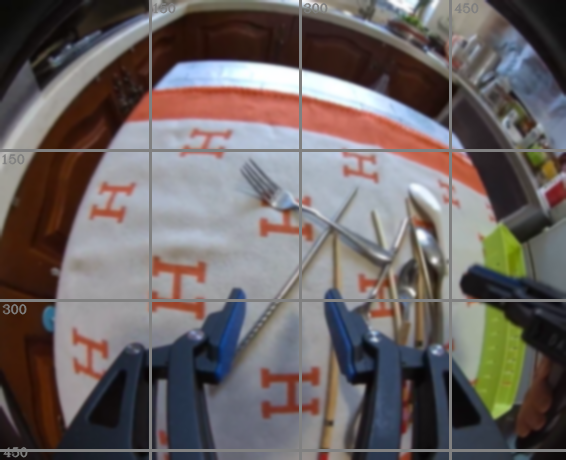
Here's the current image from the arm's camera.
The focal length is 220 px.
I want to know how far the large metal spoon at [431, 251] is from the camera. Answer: ~19.5 cm.
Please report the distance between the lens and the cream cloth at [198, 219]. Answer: ~17.3 cm.
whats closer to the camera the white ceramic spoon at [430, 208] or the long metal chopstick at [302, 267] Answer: The long metal chopstick.
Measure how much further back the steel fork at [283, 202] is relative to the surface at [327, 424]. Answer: ~6.8 cm.
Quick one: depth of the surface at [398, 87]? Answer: ~63.3 cm.
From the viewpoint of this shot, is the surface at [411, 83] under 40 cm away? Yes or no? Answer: No.
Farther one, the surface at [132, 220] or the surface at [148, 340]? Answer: The surface at [132, 220].
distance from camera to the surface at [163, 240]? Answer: ~16.1 cm.
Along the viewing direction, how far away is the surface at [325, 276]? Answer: ~17.5 cm.
